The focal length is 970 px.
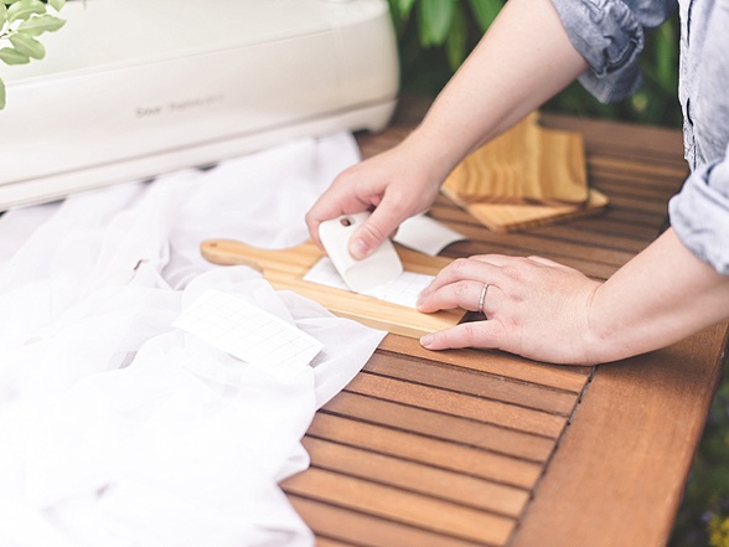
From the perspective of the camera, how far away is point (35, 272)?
111 cm

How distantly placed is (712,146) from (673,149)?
606 millimetres

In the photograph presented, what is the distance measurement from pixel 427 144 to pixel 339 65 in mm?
276

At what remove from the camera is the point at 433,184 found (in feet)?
3.89

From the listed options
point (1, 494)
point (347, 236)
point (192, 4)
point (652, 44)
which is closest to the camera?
point (1, 494)

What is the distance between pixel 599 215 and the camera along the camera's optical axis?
1.31 metres

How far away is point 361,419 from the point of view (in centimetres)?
90

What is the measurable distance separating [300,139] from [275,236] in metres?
0.26

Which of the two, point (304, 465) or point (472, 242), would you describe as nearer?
point (304, 465)

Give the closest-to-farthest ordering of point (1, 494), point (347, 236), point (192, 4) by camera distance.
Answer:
point (1, 494), point (347, 236), point (192, 4)

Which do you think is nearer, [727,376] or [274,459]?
[274,459]

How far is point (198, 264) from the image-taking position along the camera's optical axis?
1160 mm

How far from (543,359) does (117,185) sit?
637mm

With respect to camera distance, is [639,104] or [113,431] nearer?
[113,431]

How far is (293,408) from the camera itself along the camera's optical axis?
88 centimetres

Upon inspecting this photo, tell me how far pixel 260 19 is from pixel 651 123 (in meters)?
0.95

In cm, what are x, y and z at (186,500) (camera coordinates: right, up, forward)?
(-14, -18, 78)

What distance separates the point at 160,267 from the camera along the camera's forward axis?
1122 millimetres

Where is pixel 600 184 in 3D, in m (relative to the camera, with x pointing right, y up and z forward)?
(0.34, 0.13, 1.40)

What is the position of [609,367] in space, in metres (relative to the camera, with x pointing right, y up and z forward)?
(0.25, -0.09, 0.98)

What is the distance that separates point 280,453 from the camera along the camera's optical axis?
2.71 ft

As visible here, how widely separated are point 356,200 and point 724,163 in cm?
47

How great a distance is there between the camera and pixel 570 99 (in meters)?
1.93
